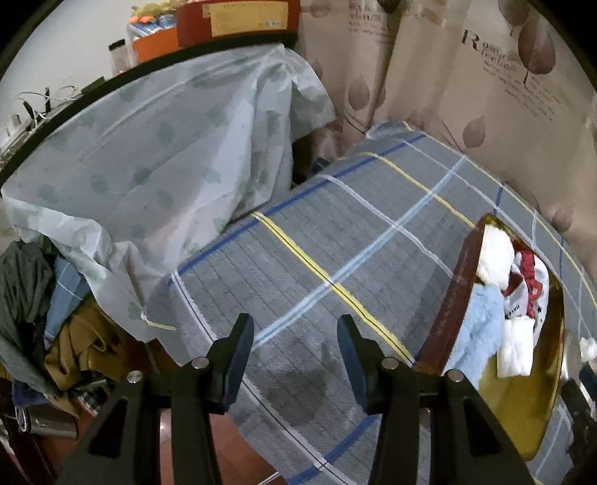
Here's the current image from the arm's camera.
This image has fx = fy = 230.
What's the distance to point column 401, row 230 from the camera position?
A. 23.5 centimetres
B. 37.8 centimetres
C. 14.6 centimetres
A. 23.5 centimetres
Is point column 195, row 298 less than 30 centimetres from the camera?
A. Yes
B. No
A. Yes
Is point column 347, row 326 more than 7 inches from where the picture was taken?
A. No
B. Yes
A. No
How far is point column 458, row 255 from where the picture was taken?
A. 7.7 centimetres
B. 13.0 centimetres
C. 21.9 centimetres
C. 21.9 centimetres
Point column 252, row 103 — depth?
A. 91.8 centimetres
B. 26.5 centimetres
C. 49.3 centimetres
C. 49.3 centimetres
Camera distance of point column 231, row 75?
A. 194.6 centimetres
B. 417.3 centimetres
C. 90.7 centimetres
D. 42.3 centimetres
D. 42.3 centimetres
